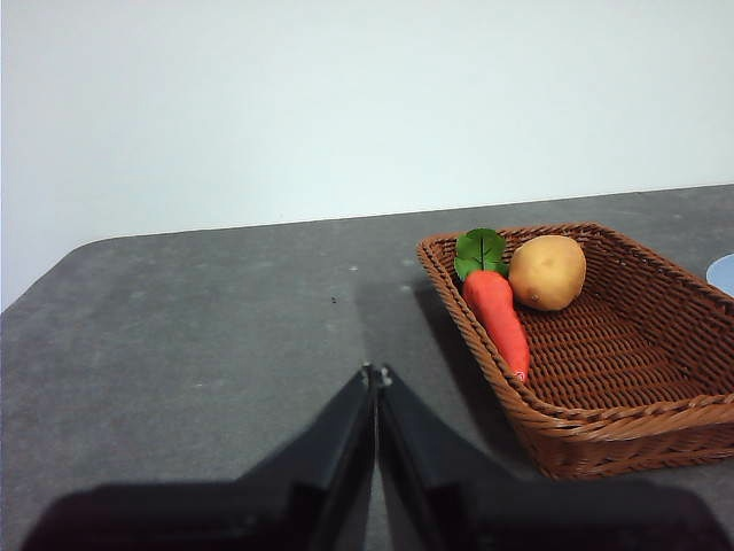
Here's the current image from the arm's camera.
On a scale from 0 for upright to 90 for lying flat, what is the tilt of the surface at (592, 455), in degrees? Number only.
19

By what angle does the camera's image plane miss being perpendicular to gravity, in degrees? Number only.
66

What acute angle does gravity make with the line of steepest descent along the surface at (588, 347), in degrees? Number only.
89

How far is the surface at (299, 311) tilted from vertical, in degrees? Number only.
90

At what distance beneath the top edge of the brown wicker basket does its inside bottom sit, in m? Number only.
0.054

